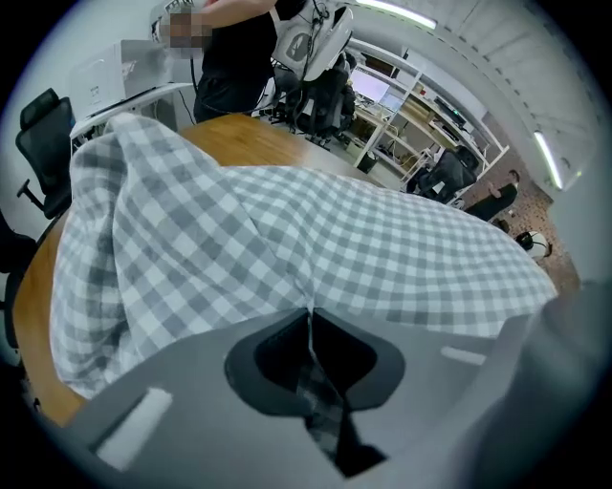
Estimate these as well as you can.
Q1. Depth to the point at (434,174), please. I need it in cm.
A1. 133.0

